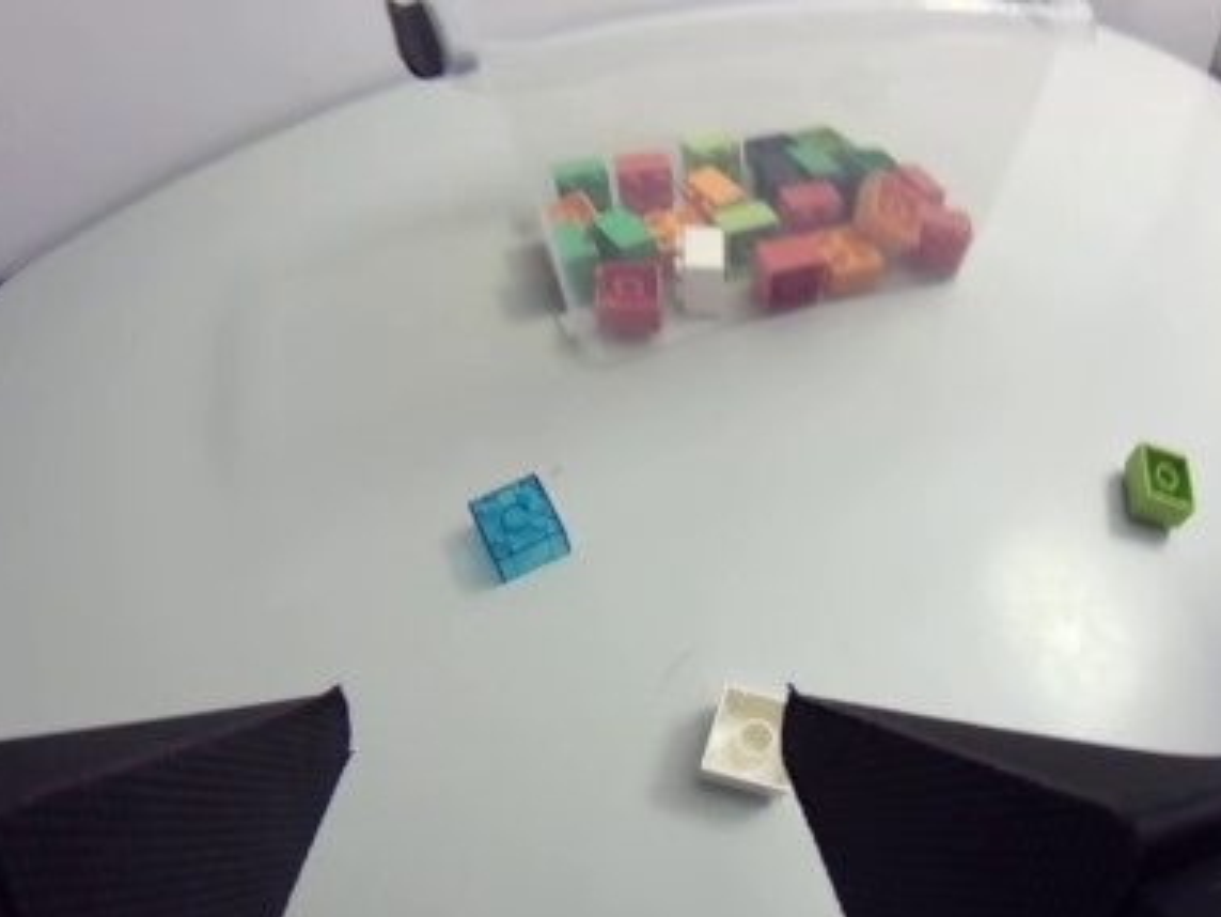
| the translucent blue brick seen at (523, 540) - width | 3.1 cm |
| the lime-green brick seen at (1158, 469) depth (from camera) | 25.8 cm |
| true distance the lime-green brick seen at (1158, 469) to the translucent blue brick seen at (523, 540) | 30.0 cm |
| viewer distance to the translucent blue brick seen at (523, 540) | 28.9 cm |
